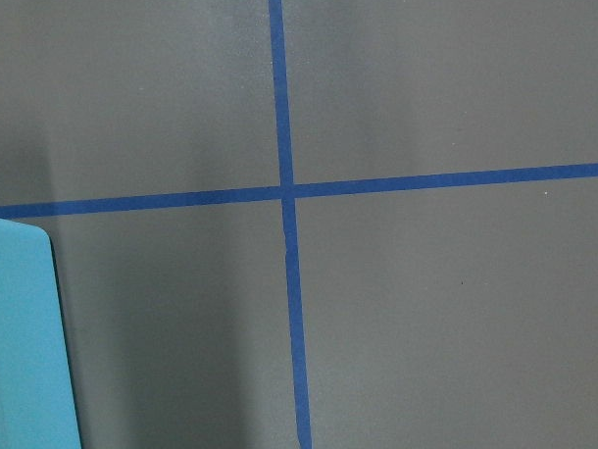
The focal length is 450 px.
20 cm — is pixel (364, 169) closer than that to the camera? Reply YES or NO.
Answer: NO
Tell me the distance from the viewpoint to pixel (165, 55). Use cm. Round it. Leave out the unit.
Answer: 33
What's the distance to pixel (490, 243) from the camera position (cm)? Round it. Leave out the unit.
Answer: 34
